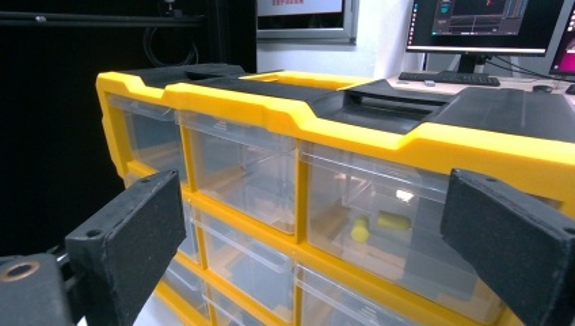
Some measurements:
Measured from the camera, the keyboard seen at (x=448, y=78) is 1.443 m away.
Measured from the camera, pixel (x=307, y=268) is 0.209 m away.
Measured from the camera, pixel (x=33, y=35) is 1.006 m away.
